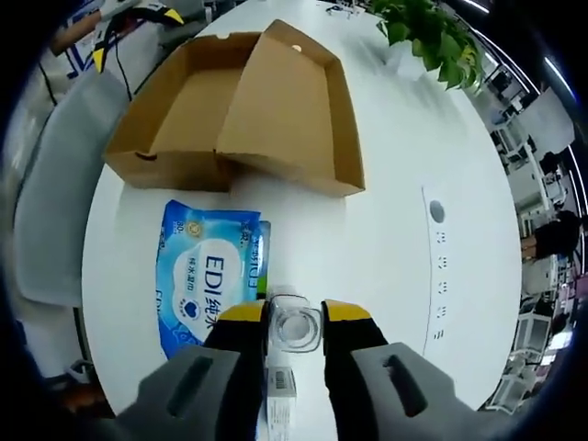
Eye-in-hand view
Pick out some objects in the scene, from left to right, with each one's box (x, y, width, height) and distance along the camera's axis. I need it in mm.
- open brown cardboard box: [105, 20, 260, 176]; 204 mm
- blue wet wipes package: [156, 200, 104, 158]; 168 mm

